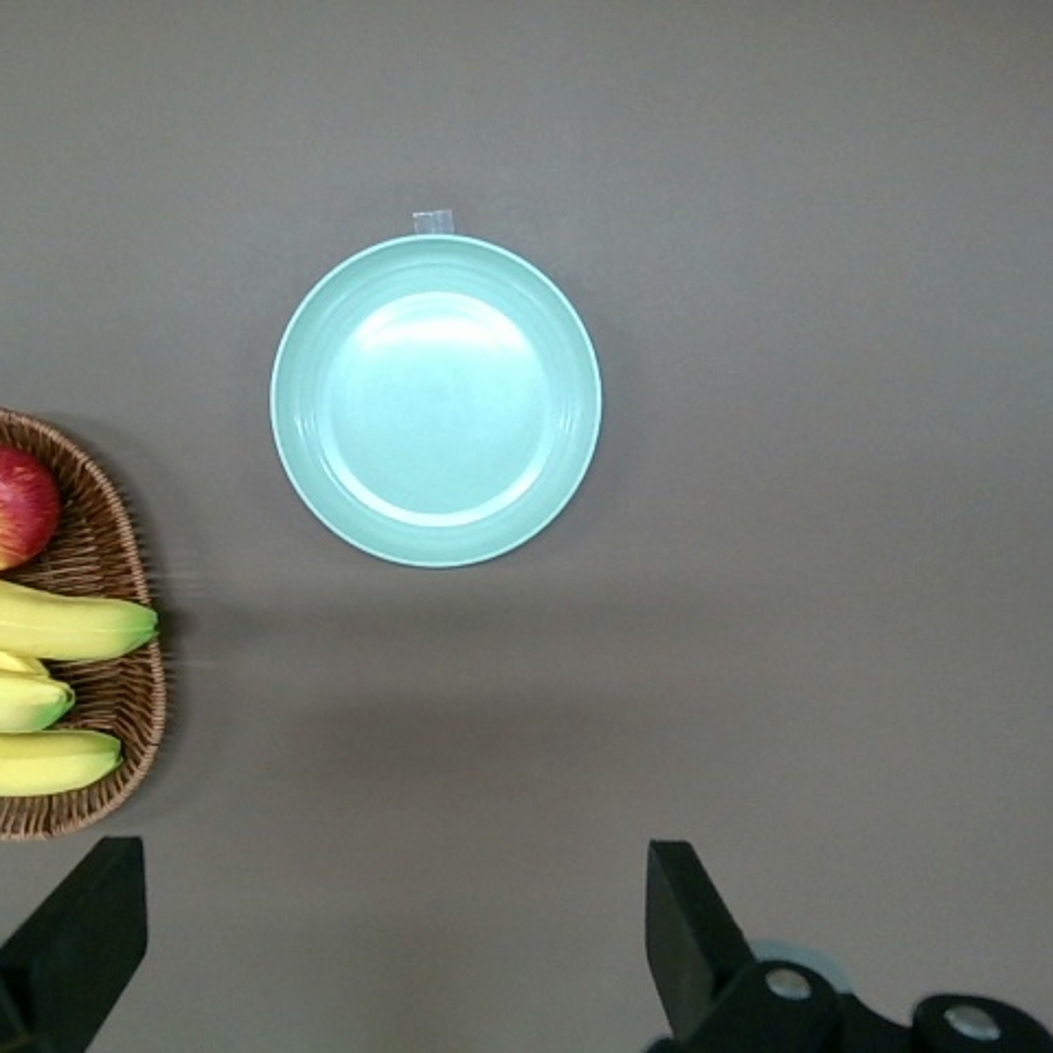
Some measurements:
The span of the pale mint-green plate from edge to edge is 19.6 cm.
